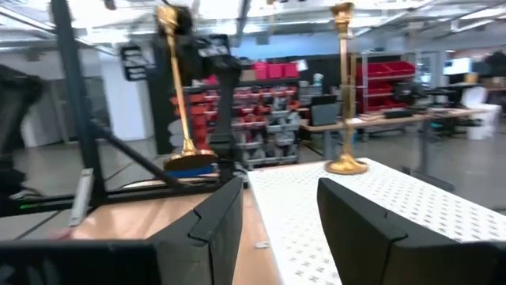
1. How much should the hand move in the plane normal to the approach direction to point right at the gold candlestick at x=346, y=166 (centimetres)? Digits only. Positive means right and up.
(12.9, -11.3)
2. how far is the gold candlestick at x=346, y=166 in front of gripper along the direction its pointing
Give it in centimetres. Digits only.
25.5
